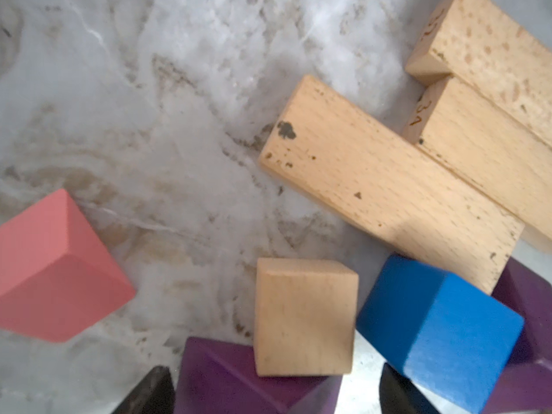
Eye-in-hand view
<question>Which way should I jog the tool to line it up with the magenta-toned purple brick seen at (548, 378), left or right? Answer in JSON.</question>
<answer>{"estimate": "right"}</answer>
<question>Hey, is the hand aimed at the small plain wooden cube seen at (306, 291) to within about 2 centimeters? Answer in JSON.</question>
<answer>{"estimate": false}</answer>
